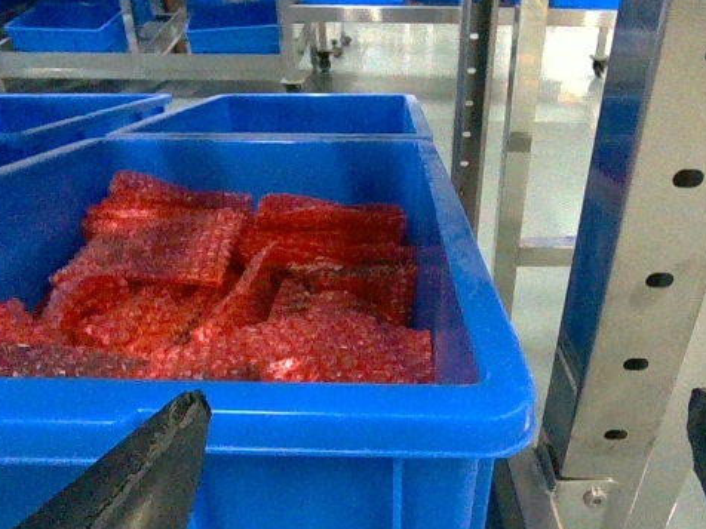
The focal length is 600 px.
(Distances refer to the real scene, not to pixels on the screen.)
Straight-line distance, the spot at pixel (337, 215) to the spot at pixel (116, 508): 47.2 cm.
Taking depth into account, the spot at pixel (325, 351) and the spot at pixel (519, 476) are 14.2 cm apart.
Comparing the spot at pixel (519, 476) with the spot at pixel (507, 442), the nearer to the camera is the spot at pixel (507, 442).
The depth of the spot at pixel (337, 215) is 53.8 cm.
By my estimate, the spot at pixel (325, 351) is 32.3 cm from the camera.
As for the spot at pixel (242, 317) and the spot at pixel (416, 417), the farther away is the spot at pixel (242, 317).
